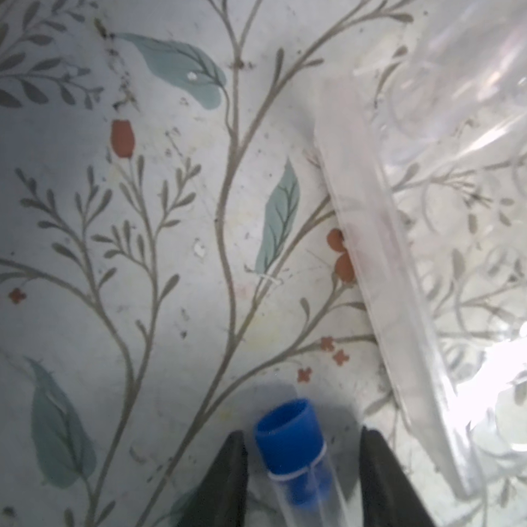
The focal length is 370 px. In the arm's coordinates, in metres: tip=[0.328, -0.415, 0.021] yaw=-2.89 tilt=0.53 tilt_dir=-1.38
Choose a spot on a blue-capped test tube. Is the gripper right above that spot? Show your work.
Blue-capped test tube: at (307, 503)
Spot straight below the gripper: (299, 455)
Offset right in the picture ~ 0.002 m
Offset up in the picture ~ -0.012 m
Picture right, in the arm's axes = (cos(yaw), sin(yaw)) = (cos(-2.89), sin(-2.89)) = (-0.969, -0.249)
Picture up, in the arm's axes = (-sin(yaw), cos(yaw)) = (0.249, -0.969)
Move = offset right * picture right + offset up * picture up = 0.002 * (-0.969, -0.249) + (-0.012) * (0.249, -0.969) = (-0.005, 0.011) m
New position = tip + move = (0.328, -0.415) + (-0.005, 0.011) = (0.323, -0.404) m
Length of the move = sqrt((-0.005)**2 + 0.011**2) = 0.012 m
Lined up (within 0.02 m)? 0.012 < 0.02, so yes
